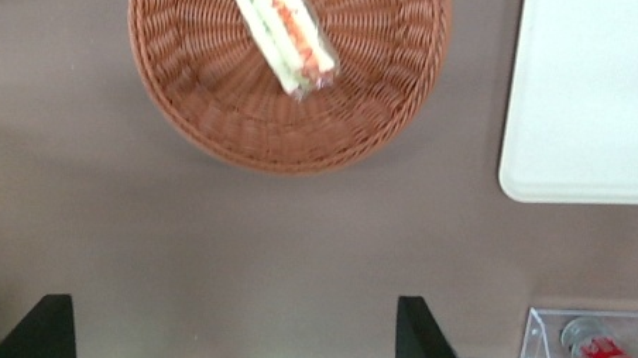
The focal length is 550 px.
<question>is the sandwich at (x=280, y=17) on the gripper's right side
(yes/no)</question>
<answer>Yes.</answer>
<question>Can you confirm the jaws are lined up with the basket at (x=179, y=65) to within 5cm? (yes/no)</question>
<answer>No.</answer>
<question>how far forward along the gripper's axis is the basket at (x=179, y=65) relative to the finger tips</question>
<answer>39.7cm.</answer>
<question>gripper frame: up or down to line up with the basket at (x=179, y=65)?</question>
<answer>Up.</answer>
